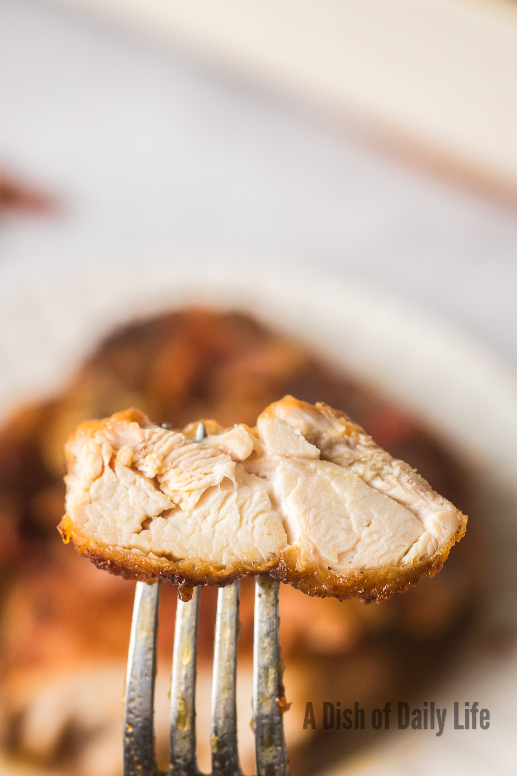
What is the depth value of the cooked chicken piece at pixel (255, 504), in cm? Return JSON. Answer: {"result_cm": 14.0}
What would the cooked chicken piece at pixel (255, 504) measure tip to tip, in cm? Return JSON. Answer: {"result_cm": 5.8}
